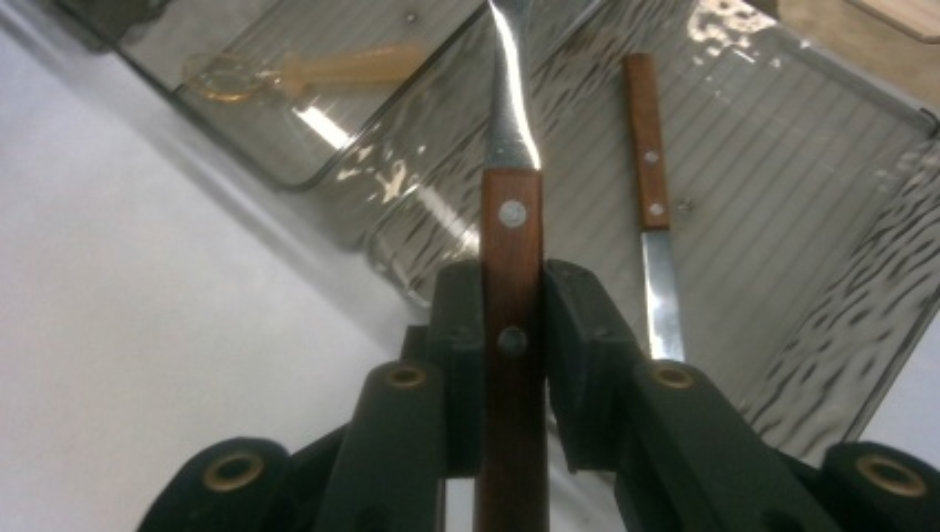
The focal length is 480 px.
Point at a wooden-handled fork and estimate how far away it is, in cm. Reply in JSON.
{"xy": [511, 256], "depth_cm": 8.8}
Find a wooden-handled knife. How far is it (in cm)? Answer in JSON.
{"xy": [650, 222], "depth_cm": 22.8}
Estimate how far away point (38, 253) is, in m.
0.250
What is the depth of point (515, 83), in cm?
9.1
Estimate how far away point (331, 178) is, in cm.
17.7
